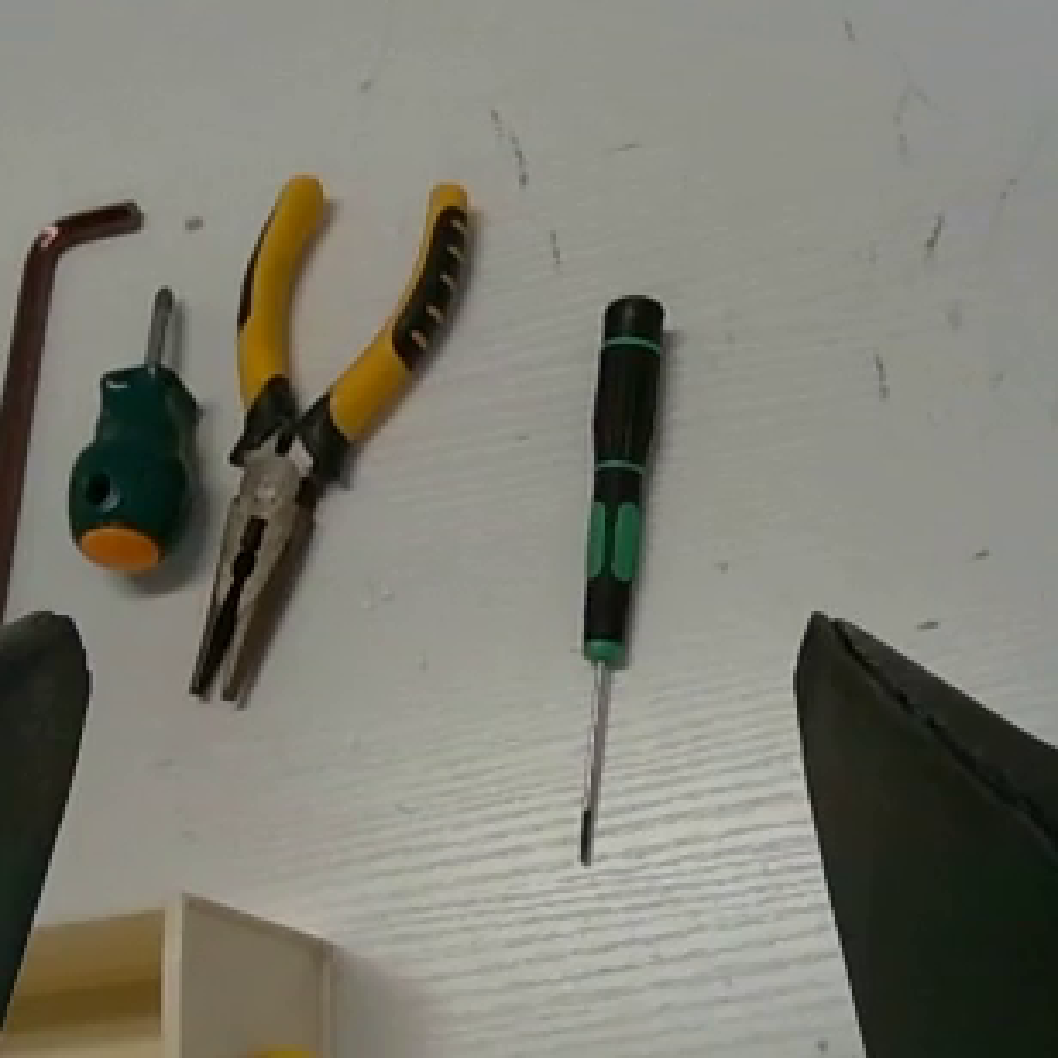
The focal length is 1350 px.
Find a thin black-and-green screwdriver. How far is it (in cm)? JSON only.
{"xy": [626, 386], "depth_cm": 35.4}
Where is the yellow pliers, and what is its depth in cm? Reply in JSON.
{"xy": [293, 455], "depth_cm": 38.0}
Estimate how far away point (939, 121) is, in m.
0.376
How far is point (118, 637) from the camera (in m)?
0.387
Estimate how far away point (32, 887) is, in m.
0.134
